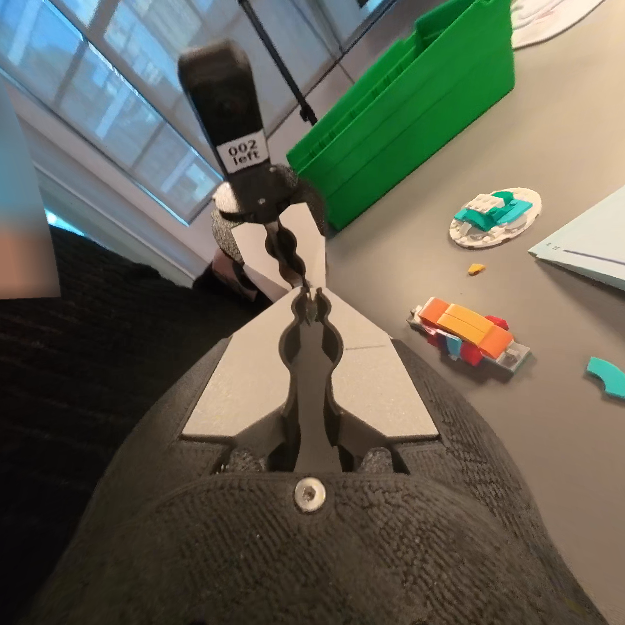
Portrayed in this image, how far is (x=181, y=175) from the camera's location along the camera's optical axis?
9.045 feet

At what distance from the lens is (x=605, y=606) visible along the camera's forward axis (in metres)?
0.092

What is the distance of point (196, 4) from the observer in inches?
78.22

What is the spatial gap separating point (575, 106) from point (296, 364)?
0.351m

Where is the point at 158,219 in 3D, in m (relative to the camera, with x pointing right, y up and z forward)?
(-1.747, 1.047, 2.966)

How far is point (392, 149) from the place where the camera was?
0.332 meters

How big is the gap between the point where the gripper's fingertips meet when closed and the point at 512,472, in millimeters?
116

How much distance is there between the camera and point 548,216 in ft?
0.625

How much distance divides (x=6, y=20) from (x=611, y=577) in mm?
3877

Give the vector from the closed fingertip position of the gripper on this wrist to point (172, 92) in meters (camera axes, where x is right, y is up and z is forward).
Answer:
(-1.234, 1.928, 2.162)

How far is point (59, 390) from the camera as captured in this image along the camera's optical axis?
150mm

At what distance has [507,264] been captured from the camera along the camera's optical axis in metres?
0.189

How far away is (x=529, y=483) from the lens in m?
0.120

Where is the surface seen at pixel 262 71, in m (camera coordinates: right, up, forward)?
(-0.425, 2.064, 2.242)

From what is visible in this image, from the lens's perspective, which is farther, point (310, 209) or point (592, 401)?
point (310, 209)

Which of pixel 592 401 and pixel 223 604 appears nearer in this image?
pixel 223 604

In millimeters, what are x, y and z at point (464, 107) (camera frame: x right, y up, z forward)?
(182, 246, 315)

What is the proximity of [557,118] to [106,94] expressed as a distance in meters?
3.390

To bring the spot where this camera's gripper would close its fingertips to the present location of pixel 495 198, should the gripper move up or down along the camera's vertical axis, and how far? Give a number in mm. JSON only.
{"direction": "up", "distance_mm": 79}

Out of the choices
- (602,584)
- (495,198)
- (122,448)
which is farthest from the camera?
(495,198)

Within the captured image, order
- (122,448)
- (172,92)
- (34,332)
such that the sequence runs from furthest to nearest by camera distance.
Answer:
(172,92) → (34,332) → (122,448)

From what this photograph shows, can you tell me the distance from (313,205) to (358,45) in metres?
2.894

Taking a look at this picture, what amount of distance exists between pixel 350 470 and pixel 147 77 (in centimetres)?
329.6

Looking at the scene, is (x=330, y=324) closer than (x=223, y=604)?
No

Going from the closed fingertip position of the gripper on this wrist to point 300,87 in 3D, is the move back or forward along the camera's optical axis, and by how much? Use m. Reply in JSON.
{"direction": "forward", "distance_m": 2.166}

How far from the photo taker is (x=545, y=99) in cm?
26.6

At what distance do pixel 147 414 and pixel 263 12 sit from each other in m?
3.074
